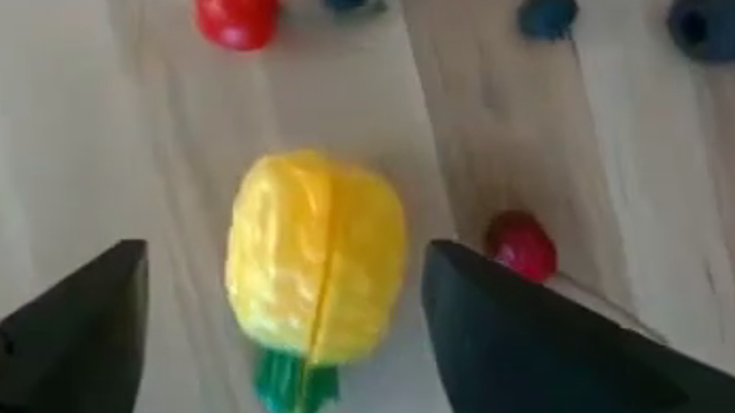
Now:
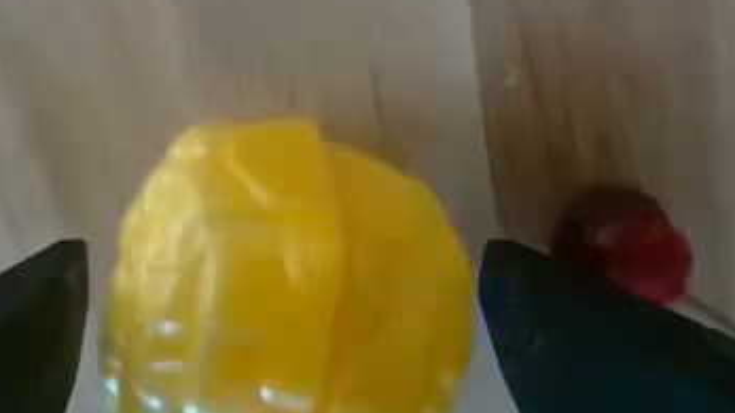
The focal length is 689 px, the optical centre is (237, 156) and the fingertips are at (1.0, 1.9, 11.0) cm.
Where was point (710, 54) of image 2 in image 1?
[562, 145]
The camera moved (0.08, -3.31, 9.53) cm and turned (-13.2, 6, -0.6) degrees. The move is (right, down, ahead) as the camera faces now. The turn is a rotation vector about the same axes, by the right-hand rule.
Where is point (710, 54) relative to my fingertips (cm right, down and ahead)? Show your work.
In image 1: (562, 145)
Lens distortion: small
Corrected for the turn = (562, 145) rotated by (13.2, -6, 0.6) degrees = (486, -10)
Shift in x = 486 - 710 = -224 px
Pixels from centre = 486 - 237 = 249 px
Depth = (focal length * move right - pixels from centre * move ahead) / shift = (689 * 0.08 - 249 * 9.53) / (-224) = (55.12 - 2372.97) / (-224) = -2317.85 / (-224) = 10.3 cm
Right of the camera = (x - centre x) * depth / focal length = (710 - 237) * 10.3 / 689 = 7.1 cm
Down from the camera = (y - centre y) * depth / focal length = (54 - 156) * 10.3 / 689 = -1.5 cm
Offset = (right, down, depth) - fingertips = (7.1, -1.5, 10.3) - (1.0, 1.9, 11.0) = (6.1, -3.4, -0.7) cm
Between the fingers? no
